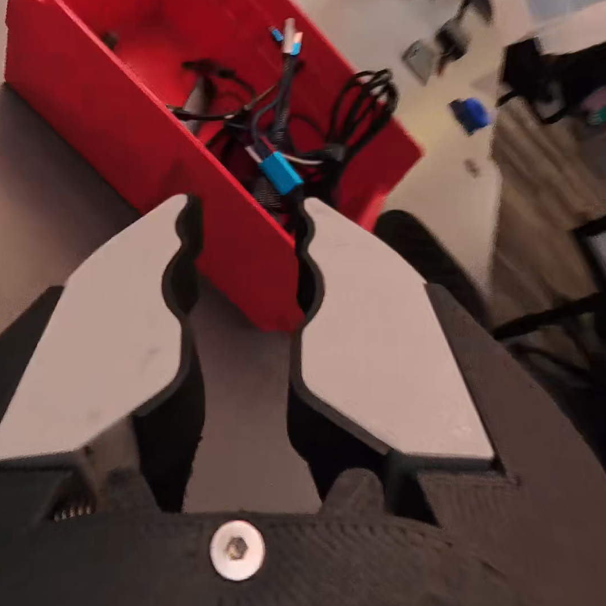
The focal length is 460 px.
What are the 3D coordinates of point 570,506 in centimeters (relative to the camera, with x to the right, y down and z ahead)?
(3.2, 2.4, 6.7)

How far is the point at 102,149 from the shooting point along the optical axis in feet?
0.916

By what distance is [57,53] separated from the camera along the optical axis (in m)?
0.231

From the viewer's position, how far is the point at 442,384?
79mm

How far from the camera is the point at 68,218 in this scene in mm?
281

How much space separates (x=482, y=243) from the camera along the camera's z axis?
0.665m

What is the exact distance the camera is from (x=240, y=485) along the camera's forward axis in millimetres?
314

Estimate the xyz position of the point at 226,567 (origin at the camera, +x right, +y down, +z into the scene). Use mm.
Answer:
(-9, 29, 56)

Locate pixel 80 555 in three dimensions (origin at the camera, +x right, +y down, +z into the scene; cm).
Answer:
(-2.5, 2.7, 5.2)

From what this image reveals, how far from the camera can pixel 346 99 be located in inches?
15.44

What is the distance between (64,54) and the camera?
229 millimetres

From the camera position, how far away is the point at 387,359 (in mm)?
82
